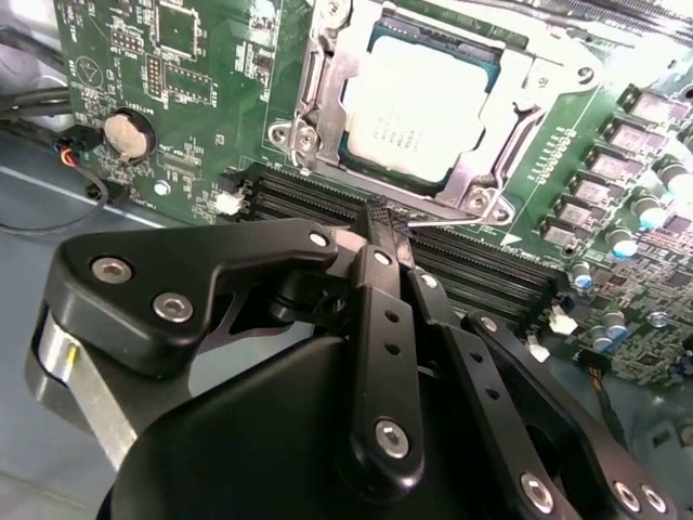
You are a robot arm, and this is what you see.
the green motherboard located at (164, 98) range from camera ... 176 millimetres
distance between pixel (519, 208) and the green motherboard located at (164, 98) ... 150 millimetres
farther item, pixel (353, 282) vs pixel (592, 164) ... pixel (592, 164)
